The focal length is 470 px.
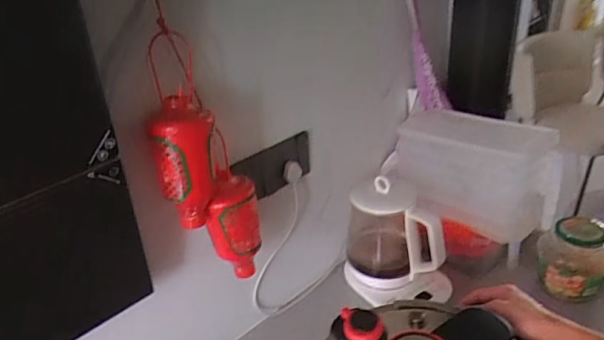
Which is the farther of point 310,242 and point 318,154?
point 310,242

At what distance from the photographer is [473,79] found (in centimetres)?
145.1

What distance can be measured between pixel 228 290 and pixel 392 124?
21.29 inches

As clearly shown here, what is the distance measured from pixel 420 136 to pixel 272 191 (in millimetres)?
349

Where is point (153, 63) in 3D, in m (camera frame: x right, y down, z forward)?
(-0.184, -0.131, 0.579)

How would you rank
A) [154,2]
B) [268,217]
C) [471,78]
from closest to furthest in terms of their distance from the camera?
[154,2], [268,217], [471,78]

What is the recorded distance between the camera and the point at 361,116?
105.1 centimetres

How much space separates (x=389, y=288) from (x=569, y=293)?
1.101 ft

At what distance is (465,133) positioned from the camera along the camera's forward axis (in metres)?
0.964

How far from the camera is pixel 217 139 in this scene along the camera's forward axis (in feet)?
2.066

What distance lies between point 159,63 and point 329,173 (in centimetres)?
46.9

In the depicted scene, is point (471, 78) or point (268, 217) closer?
point (268, 217)

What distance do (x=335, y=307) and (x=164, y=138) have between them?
0.609 metres

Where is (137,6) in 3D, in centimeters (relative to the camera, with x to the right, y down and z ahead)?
(-20.6, -20.4, 58.7)

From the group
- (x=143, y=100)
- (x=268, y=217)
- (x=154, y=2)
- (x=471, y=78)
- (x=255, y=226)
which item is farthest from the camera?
(x=471, y=78)

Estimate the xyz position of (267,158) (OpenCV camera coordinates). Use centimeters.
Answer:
(-6.0, -1.9, 80.3)

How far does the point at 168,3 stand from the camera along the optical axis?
702mm

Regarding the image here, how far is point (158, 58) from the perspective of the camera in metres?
0.571

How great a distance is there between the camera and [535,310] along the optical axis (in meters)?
0.606

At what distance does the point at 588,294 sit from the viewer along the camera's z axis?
3.001 ft

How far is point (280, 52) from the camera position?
977mm

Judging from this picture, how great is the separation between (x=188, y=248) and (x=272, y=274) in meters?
0.195

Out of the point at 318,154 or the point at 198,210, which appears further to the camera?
the point at 318,154
